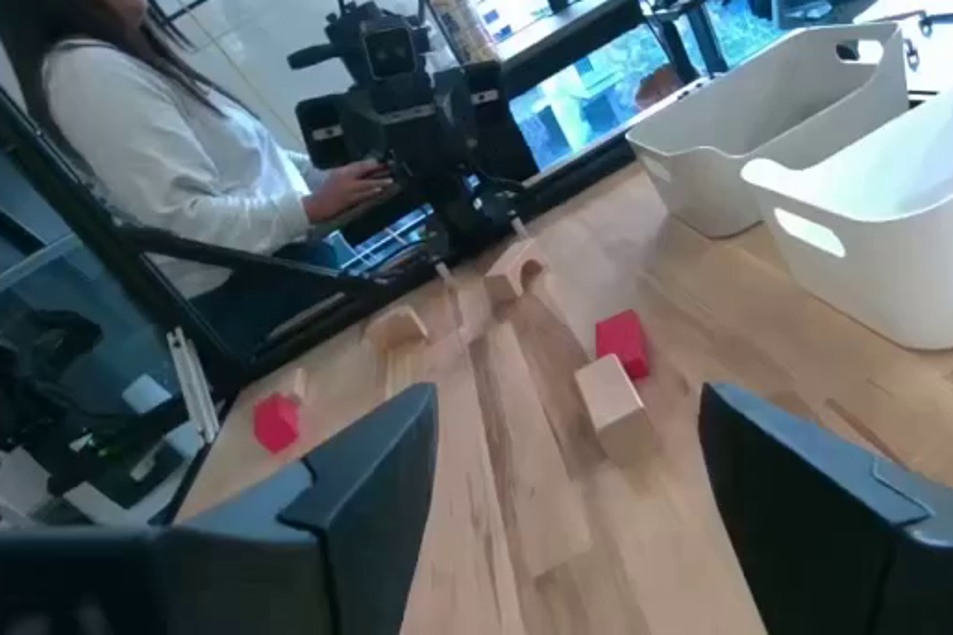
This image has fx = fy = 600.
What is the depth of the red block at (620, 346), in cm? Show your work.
Actual size ~ 3.2 cm
Endpoints: (596, 350), (642, 343)
Size in the image = sqrt((642 - 596)**2 + (350 - 343)**2) = 47 px
Distance = focal length * actual size / size in the image = 600 * 3.2 / 47 = 40.9 cm
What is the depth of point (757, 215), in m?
0.468
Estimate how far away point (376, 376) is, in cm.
59.4
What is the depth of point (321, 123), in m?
0.536
